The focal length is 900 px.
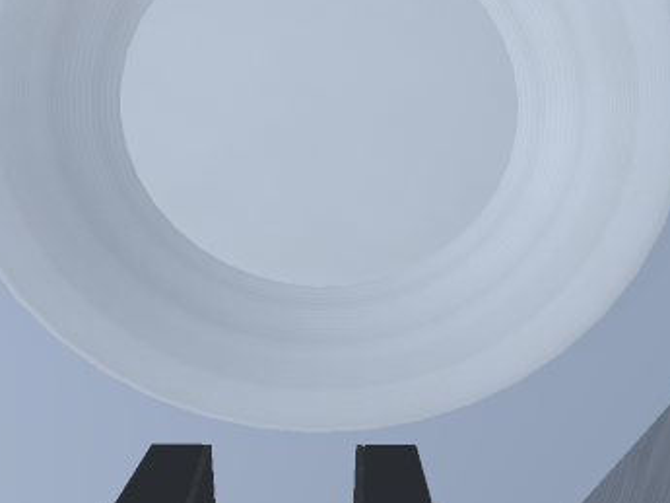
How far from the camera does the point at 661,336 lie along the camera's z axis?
305 millimetres

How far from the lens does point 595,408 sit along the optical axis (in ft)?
1.060

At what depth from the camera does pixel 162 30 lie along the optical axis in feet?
0.804

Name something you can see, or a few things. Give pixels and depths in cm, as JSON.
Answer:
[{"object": "plate", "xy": [311, 86], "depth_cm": 25.3}]

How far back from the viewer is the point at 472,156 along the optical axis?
26.4cm

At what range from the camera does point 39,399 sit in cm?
32.3

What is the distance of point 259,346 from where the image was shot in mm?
293

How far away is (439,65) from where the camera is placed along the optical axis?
249 mm

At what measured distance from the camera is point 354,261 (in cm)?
28.5
